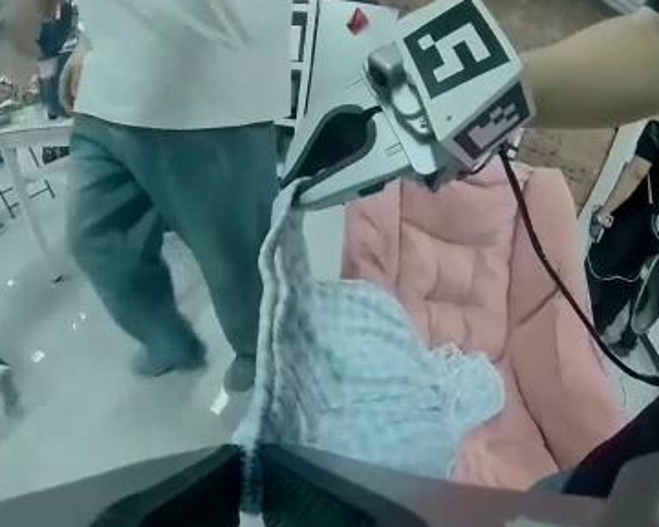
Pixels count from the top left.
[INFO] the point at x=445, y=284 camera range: 67.6 centimeters
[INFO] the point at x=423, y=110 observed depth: 17.7 centimeters
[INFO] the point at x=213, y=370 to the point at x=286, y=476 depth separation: 80.4 centimeters
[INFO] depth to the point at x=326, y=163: 25.1 centimeters
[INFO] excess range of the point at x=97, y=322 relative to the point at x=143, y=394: 15.6 centimeters
